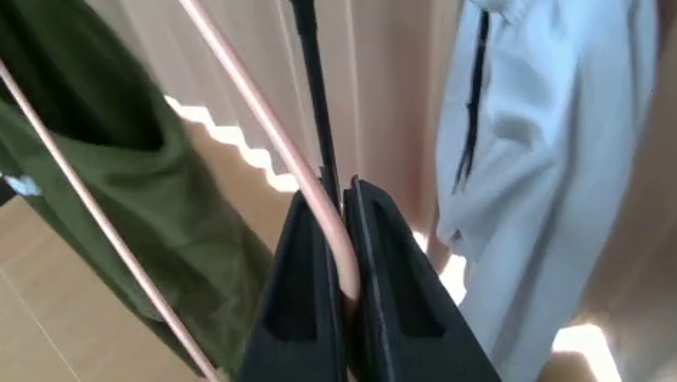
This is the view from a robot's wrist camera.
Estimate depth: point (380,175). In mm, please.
1043 millimeters
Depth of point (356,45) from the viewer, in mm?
787 millimeters
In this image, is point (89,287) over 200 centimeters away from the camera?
no
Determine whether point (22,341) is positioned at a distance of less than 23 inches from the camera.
no
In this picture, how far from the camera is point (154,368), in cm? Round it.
111 centimeters
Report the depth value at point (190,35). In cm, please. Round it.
109 centimeters
